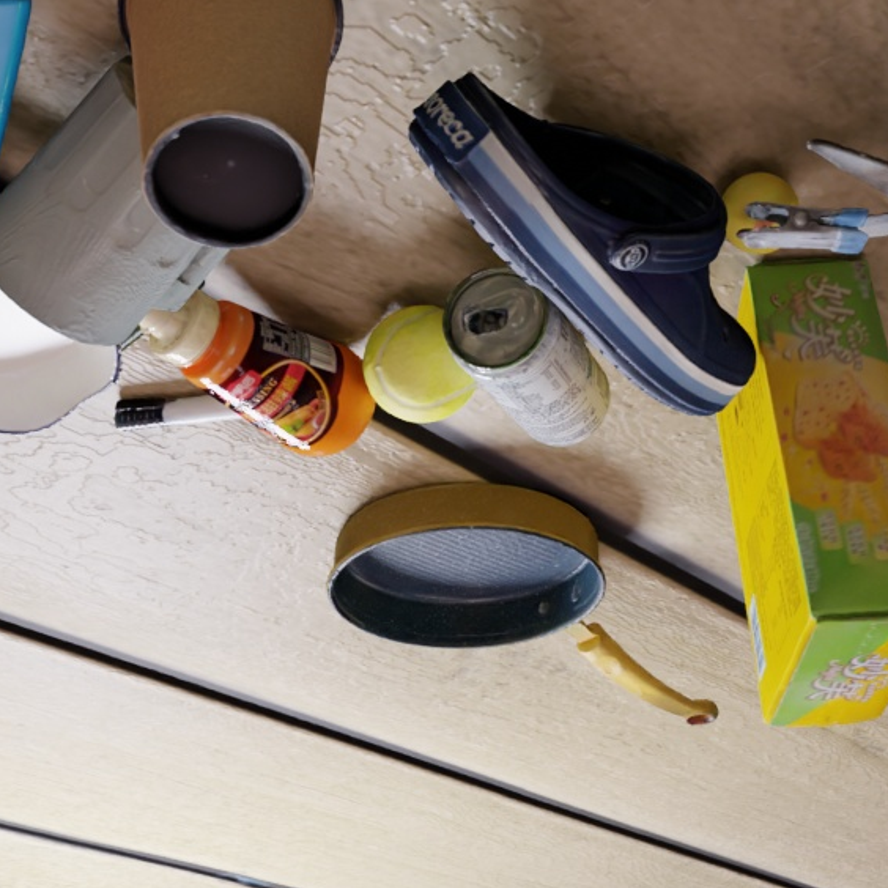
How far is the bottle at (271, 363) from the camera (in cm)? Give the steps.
Opposite edges: (153, 313), (359, 438)
Actual span ≈ 13.1 cm
Span in the image = √((359 - 153)² + (438 - 313)²) = 241 px
Focal length ≈ 1440 px
Depth = focal length · actual span / span in the image = 1440 · 13.1 / 241 = 78.3 cm
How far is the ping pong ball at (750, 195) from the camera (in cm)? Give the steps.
Opposite edges: (760, 171), (760, 255)
Actual span ≈ 4.2 cm
Span in the image = 255 - 171 = 84 px
Depth = focal length · actual span / span in the image = 1440 · 4.2 / 84 = 72.0 cm
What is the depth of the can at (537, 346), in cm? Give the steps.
Opposite edges: (456, 285), (598, 428)
Actual span ≈ 10.8 cm
Span in the image = √((598 - 456)² + (428 - 285)²) = 202 px
Depth = focal length · actual span / span in the image = 1440 · 10.8 / 202 = 77.0 cm
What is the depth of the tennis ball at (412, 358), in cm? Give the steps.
Opposite edges: (393, 308), (443, 420)
Actual span ≈ 6.7 cm
Span in the image = √((443 - 393)² + (420 - 308)²) = 123 px
Depth = focal length · actual span / span in the image = 1440 · 6.7 / 123 = 78.4 cm
